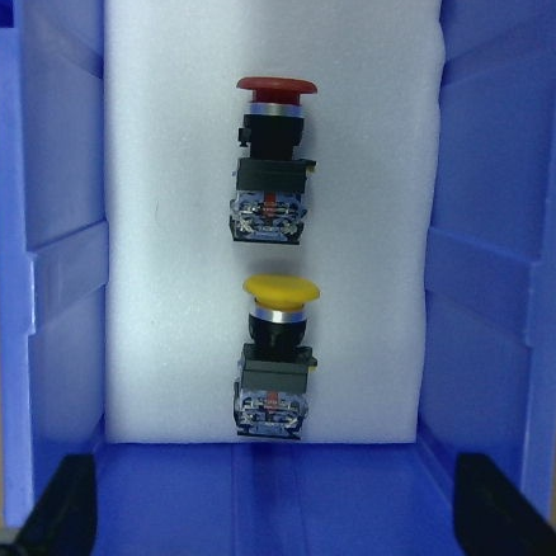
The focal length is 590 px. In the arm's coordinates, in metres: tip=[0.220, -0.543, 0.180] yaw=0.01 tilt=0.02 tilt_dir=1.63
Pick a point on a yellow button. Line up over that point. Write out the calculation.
Yellow button: pixel (276, 353)
Where the gripper would land: (262, 345)
Gap right in the picture: about 0.007 m
Gap up in the picture: about -0.004 m
Picture right, in the arm's axes = (cos(yaw), sin(yaw)) = (cos(0.01), sin(0.01)) = (1.000, 0.010)
Picture up, in the arm's axes = (-sin(yaw), cos(yaw)) = (-0.010, 1.000)
Move = gap right * picture right + gap up * picture up = 0.007 * (1.000, 0.010) + (-0.004) * (-0.010, 1.000) = (0.007, -0.004) m
Goal = tip + move = (0.220, -0.543) + (0.007, -0.004) = (0.227, -0.547) m
Distance to move = sqrt(0.007^2 + (-0.004)^2) = 0.008 m
Lined up already (within 0.02 m)? 0.008 < 0.02, so yes
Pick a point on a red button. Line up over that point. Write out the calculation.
Red button: pixel (269, 156)
Where the gripper would land: (262, 345)
Gap right in the picture: about 0.005 m
Gap up in the picture: about 0.091 m
Picture right, in the arm's axes = (cos(yaw), sin(yaw)) = (cos(0.01), sin(0.01)) = (1.000, 0.010)
Picture up, in the arm's axes = (-sin(yaw), cos(yaw)) = (-0.010, 1.000)
Move = gap right * picture right + gap up * picture up = 0.005 * (1.000, 0.010) + 0.091 * (-0.010, 1.000) = (0.004, 0.091) m
Goal = tip + move = (0.220, -0.543) + (0.004, 0.091) = (0.224, -0.452) m
Distance to move = sqrt(0.004^2 + 0.091^2) = 0.091 m
Lined up already (within 0.02 m)? 0.091 >= 0.02, so no
